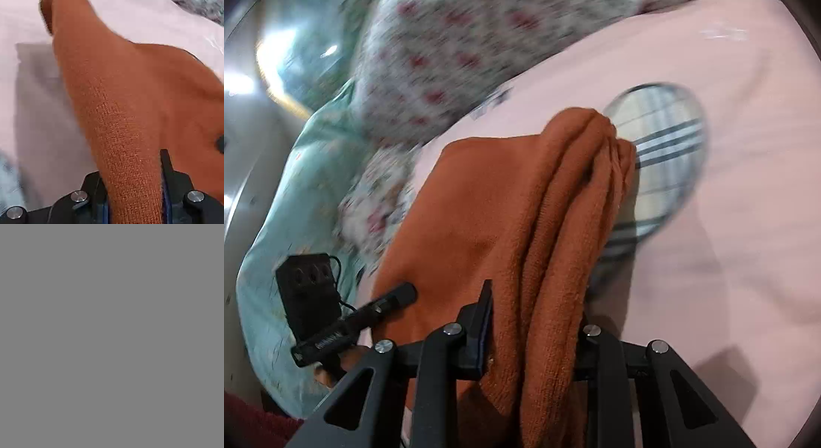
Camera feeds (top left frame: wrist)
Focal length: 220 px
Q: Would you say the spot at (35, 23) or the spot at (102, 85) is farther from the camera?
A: spot at (35, 23)
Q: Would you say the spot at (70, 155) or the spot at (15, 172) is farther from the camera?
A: spot at (70, 155)
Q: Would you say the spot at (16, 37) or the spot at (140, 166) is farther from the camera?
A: spot at (16, 37)
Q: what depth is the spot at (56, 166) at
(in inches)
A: 7.4
